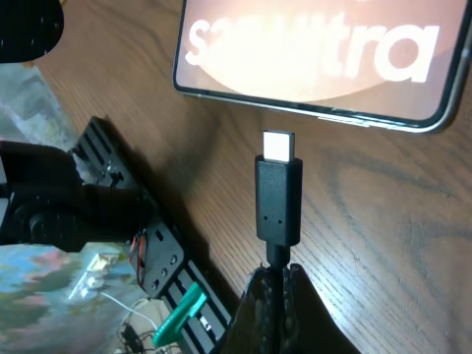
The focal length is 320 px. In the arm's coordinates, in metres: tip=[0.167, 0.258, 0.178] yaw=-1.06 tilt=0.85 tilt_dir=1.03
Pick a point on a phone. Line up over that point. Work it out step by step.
Phone: at (354, 62)
Spot straight below the gripper: (386, 277)
Gap right in the image ≈ 0.038 m, ignoring height (the point only appears left of the landing spot because of the viewpoint)
Gap up in the image ≈ 0.047 m
Image right, in the arm's axes = (cos(yaw), sin(yaw)) = (cos(-1.06), sin(-1.06)) = (0.489, -0.872)
Image up, in the arm's axes = (-sin(yaw), cos(yaw)) = (0.872, 0.489)
Move = gap right × image right + gap up × image up = 0.038 × (0.489, -0.872) + 0.047 × (0.872, 0.489) = (0.060, -0.010) m
Goal = tip + move = (0.167, 0.258) + (0.060, -0.010) = (0.227, 0.248) m
Distance to move = √(0.060² + (-0.010)²) = 0.061 m
Lined up before moving (within 0.02 m)? 0.061 ≥ 0.02, so no
